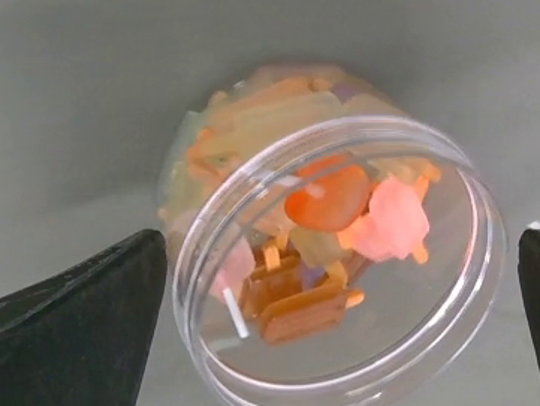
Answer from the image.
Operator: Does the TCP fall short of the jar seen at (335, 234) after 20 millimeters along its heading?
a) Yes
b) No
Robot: b
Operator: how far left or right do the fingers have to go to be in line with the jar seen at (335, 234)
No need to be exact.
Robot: left 2 millimeters
